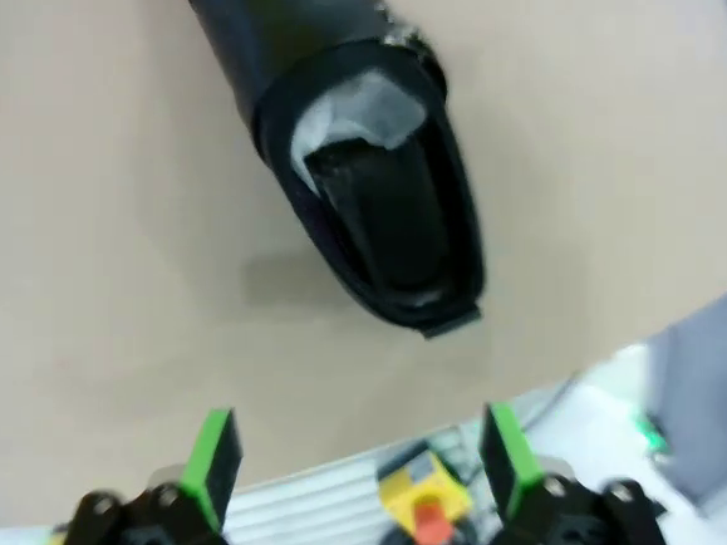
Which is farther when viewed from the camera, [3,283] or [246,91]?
[3,283]

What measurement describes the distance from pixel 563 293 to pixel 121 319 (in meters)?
0.29

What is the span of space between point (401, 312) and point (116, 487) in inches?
11.40

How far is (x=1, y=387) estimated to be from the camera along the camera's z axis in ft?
0.86

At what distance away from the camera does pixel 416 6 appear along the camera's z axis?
220 mm

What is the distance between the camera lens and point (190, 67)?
21.8 cm

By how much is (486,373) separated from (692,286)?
190 millimetres

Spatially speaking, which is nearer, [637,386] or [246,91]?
[246,91]

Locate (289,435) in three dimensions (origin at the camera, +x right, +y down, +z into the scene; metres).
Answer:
(-0.051, 0.111, 0.297)

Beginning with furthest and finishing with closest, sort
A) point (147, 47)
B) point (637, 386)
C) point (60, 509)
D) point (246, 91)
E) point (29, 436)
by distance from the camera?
point (637, 386) > point (60, 509) > point (29, 436) > point (147, 47) > point (246, 91)

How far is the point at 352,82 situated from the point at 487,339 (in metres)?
0.20

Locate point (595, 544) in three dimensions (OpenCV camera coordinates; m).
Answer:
(0.055, 0.063, 0.083)

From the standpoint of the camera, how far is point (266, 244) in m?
0.25

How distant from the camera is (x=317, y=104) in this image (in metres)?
0.14

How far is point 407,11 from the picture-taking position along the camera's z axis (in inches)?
8.70

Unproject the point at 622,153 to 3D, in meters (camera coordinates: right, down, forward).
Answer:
(0.169, -0.078, 0.259)

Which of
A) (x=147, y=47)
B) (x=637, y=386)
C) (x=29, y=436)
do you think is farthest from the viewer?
(x=637, y=386)

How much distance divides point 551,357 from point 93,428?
1.102 feet

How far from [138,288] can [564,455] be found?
16.31 inches

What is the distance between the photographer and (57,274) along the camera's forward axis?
9.55 inches

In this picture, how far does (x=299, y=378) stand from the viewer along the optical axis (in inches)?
11.17

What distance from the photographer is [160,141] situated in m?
0.23

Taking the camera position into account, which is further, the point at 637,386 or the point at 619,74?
the point at 637,386
